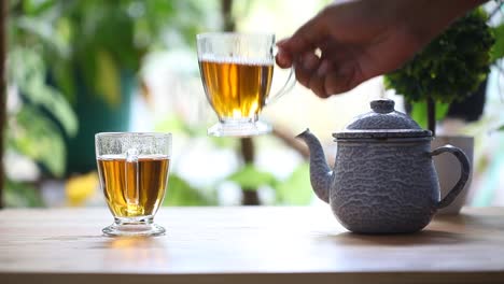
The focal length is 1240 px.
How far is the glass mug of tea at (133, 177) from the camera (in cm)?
116.2
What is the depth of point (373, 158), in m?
1.143
